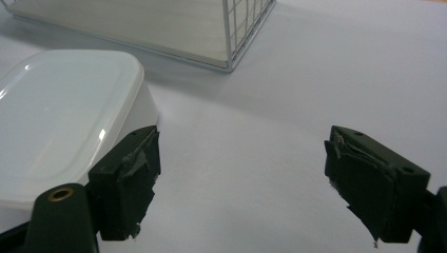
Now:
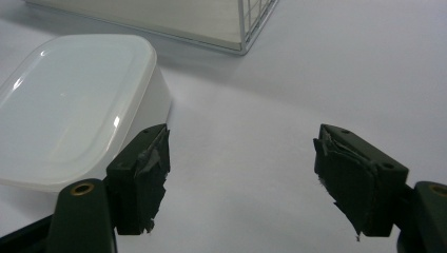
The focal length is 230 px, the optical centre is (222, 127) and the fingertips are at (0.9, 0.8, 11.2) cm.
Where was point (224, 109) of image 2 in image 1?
[210, 124]
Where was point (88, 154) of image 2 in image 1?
[70, 168]
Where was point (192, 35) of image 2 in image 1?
[179, 52]
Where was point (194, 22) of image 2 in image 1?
[182, 40]
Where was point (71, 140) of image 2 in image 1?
[53, 154]
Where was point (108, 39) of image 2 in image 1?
[95, 54]
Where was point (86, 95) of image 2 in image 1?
[72, 109]
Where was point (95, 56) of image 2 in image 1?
[82, 70]
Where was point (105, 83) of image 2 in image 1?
[92, 97]
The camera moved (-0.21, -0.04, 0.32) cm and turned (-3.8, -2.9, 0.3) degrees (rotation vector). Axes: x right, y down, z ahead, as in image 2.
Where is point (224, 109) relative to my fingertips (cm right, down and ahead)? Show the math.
Same point in image 1: (210, 124)
Lens distortion: small
With the camera's turn undone = (210, 124) rotated by (3.8, 2.9, -0.3) degrees = (222, 109)
Disparity in x = 222 - 224 = -2 px, too small to triangulate
Depth by eye ~ 21.0 cm
Right of the camera = (x - centre x) * depth / focal length = (224 - 222) * 21.0 / 230 = 0.2 cm
Down from the camera = (y - centre y) * depth / focal length = (109 - 127) * 21.0 / 230 = -1.6 cm
Offset = (right, down, depth) - fingertips = (0.2, -1.6, 21.0) - (0.9, 0.8, 11.2) = (-0.7, -2.4, 9.8) cm
Between the fingers? no
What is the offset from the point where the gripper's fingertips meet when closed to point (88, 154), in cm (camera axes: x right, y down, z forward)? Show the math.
Same point in image 1: (70, 168)
Lens distortion: small
With the camera's turn undone = (70, 168) rotated by (3.8, 2.9, -0.3) degrees = (88, 152)
Disparity in y = 152 - 154 = -2 px, too small to triangulate
Depth by eye ~ 13.9 cm
Right of the camera = (x - centre x) * depth / focal length = (88 - 222) * 13.9 / 230 = -8.1 cm
Down from the camera = (y - centre y) * depth / focal length = (154 - 127) * 13.9 / 230 = 1.6 cm
Offset = (right, down, depth) - fingertips = (-8.1, 1.6, 13.9) - (0.9, 0.8, 11.2) = (-9.0, 0.8, 2.7) cm
Between the fingers? no
